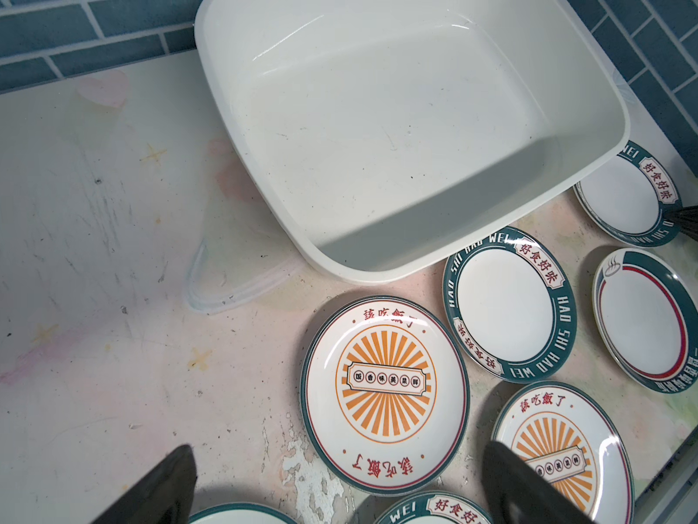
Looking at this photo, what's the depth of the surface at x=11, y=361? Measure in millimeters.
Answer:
243mm
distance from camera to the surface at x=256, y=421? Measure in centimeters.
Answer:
27cm
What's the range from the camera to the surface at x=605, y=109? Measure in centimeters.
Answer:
39cm
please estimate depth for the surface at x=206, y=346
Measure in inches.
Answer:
11in
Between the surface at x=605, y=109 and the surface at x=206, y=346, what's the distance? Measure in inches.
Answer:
21in
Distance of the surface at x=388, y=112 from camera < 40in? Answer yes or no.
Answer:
Yes
